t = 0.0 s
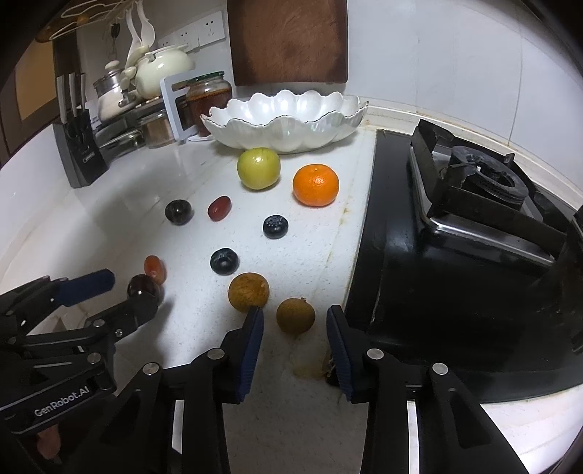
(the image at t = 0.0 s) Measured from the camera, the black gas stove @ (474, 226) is 6.4 inches away.
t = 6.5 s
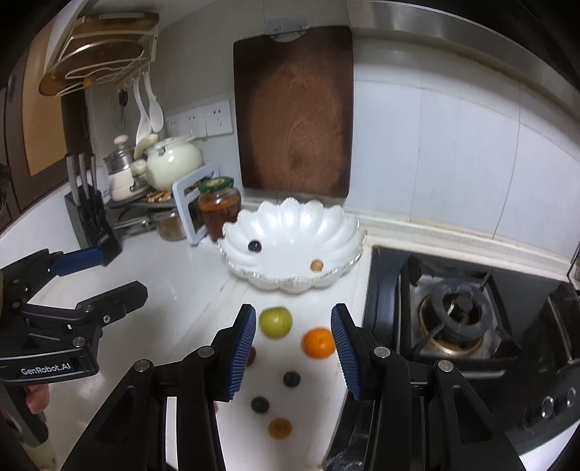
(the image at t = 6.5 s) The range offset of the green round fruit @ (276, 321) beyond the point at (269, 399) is 2.3 inches.
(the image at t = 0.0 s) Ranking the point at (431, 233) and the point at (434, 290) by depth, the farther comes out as the point at (431, 233).
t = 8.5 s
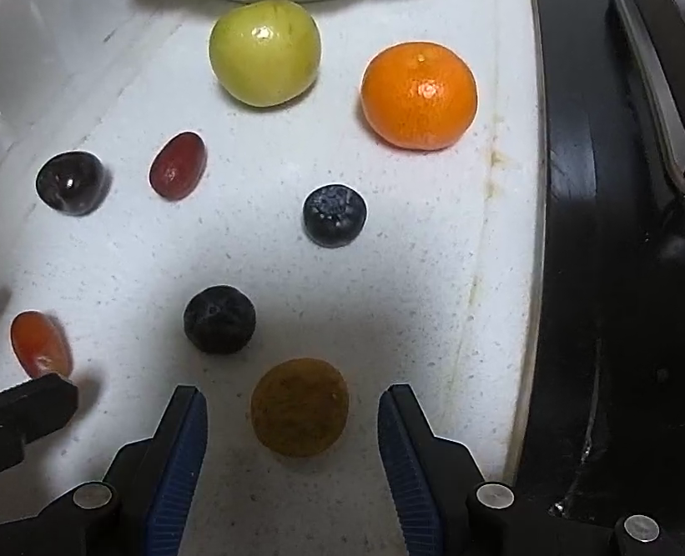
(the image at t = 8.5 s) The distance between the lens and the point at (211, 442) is 5.6 inches.
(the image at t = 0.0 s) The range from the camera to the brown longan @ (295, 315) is 4.8 inches.
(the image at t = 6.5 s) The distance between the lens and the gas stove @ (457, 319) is 10.0 inches.
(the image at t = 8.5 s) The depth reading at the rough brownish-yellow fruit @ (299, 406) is 5.1 inches.
